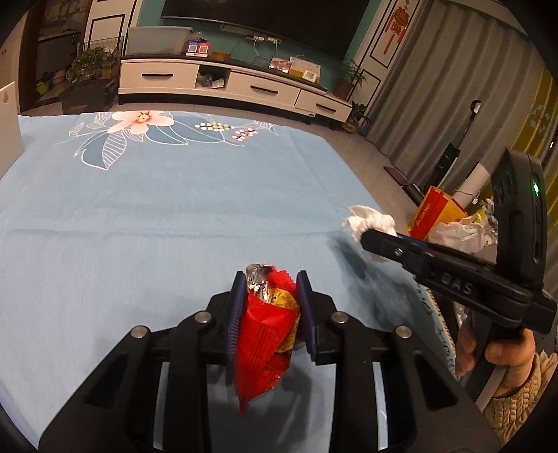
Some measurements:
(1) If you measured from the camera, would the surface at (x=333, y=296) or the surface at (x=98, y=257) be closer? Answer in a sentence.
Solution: Of the surface at (x=98, y=257) and the surface at (x=333, y=296), the one nearer the lens is the surface at (x=98, y=257).
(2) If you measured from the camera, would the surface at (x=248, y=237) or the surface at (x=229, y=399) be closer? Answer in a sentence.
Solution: Of the surface at (x=229, y=399) and the surface at (x=248, y=237), the one nearer the lens is the surface at (x=229, y=399).
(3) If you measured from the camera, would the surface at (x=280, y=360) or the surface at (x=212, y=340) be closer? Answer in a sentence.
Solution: Of the surface at (x=212, y=340) and the surface at (x=280, y=360), the one nearer the lens is the surface at (x=212, y=340).
